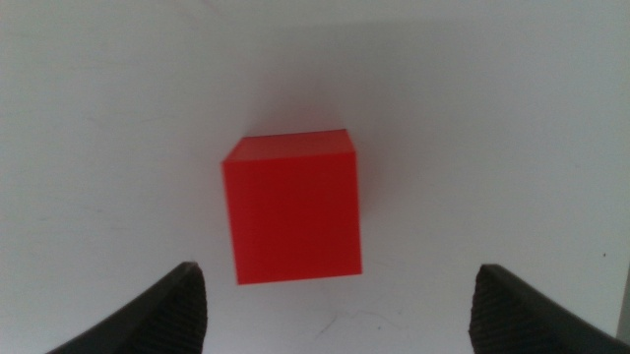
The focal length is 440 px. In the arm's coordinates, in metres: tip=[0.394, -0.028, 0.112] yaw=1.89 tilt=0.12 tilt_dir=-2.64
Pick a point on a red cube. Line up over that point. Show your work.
Red cube: at (292, 207)
Going straight down, the gripper lands at: (336, 232)
Error right in the image ≈ -0.016 m
Error up in the image ≈ 0.009 m
Image right, in the arm's axes = (cos(yaw), sin(yaw)) = (cos(1.89), sin(1.89)) = (-0.314, 0.949)
Image up, in the arm's axes = (-sin(yaw), cos(yaw)) = (-0.949, -0.314)
Move = error right · image right + error up · image up = -0.016 · (-0.314, 0.949) + 0.009 · (-0.949, -0.314) = (-0.004, -0.018) m
Target = tip + move = (0.394, -0.028) + (-0.004, -0.018) = (0.390, -0.046) m
Distance to move = √((-0.004)² + (-0.018)²) = 0.018 m
Already lined up (within 0.02 m)? 0.018 < 0.02, so yes
